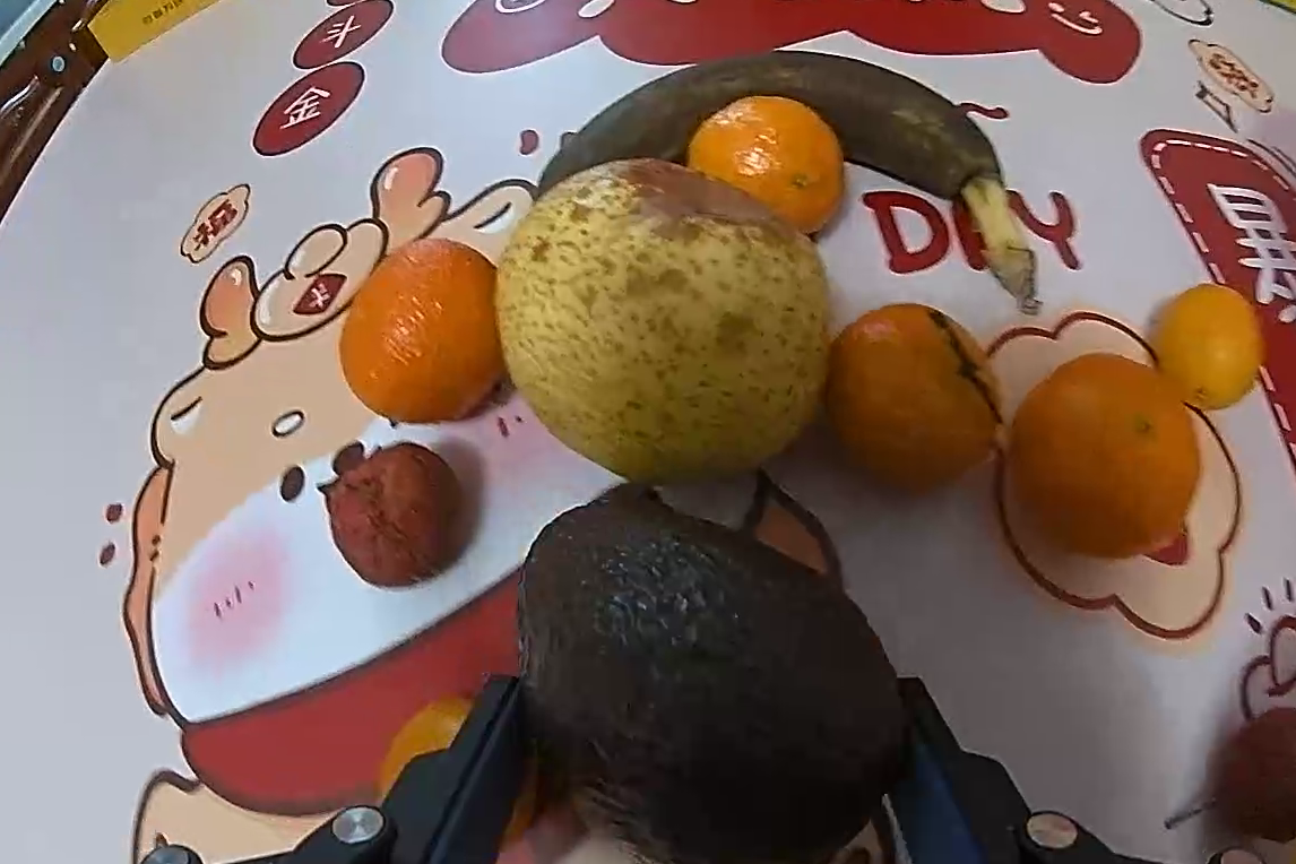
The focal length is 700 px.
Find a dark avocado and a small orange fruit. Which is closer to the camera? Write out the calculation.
Dark avocado: pixel (714, 700), depth ≈ 9.3 cm
Small orange fruit: pixel (770, 149), depth ≈ 15.1 cm
Comparison: 9.3 < 15.1
Answer: dark avocado
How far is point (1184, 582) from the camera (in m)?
0.143
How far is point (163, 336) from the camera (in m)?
0.194
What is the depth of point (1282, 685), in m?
0.131
